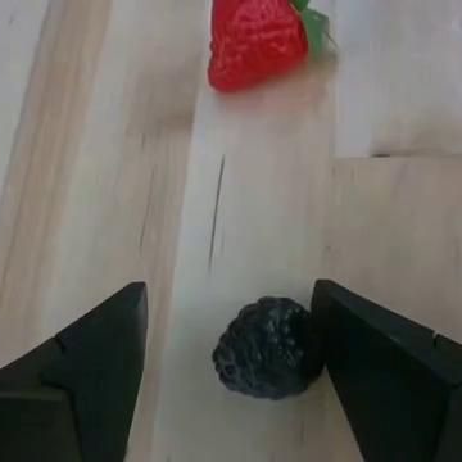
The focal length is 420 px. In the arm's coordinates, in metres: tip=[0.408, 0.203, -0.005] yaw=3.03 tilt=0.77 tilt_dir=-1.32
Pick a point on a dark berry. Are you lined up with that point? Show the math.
Dark berry: pixel (268, 347)
Where the gripper would land if lowered straight down: (244, 300)
Gap right in the image ≈ 0.007 m
Gap up in the image ≈ -0.012 m
Image right, in the arm's axes = (cos(yaw), sin(yaw)) = (cos(3.03), sin(3.03)) = (-0.994, 0.111)
Image up, in the arm's axes = (-sin(yaw), cos(yaw)) = (-0.111, -0.994)
Move = gap right · image right + gap up · image up = 0.007 · (-0.994, 0.111) + (-0.012) · (-0.111, -0.994) = (-0.006, 0.013) m
Goal = tip + move = (0.408, 0.203) + (-0.006, 0.013) = (0.402, 0.216) m
Length of the move = √((-0.006)² + 0.013²) = 0.014 m
Lined up (within 0.02 m)? 0.014 < 0.02, so yes
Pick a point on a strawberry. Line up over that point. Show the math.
Strawberry: pixel (258, 41)
Where the gripper would land if lowered straight down: (244, 300)
Gap right in the image ≈ 0.009 m
Gap up in the image ≈ 0.074 m
Image right, in the arm's axes = (cos(yaw), sin(yaw)) = (cos(3.03), sin(3.03)) = (-0.994, 0.111)
Image up, in the arm's axes = (-sin(yaw), cos(yaw)) = (-0.111, -0.994)
Move = gap right · image right + gap up · image up = 0.009 · (-0.994, 0.111) + 0.074 · (-0.111, -0.994) = (-0.017, -0.073) m
Goal = tip + move = (0.408, 0.203) + (-0.017, -0.073) = (0.391, 0.130) m
Length of the move = √((-0.017)² + (-0.073)²) = 0.075 m
Already lined up (within 0.02 m)? 0.075 ≥ 0.02, so no
